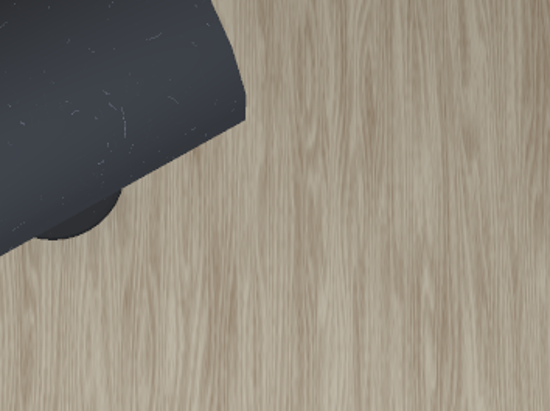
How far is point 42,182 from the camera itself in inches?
13.38

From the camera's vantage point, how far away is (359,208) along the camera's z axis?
100.6 centimetres

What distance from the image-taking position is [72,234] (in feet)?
3.057

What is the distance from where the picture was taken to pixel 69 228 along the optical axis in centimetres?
92.6

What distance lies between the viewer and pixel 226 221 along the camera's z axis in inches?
38.75

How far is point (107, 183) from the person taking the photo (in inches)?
14.25

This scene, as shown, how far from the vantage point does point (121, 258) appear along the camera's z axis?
964 mm
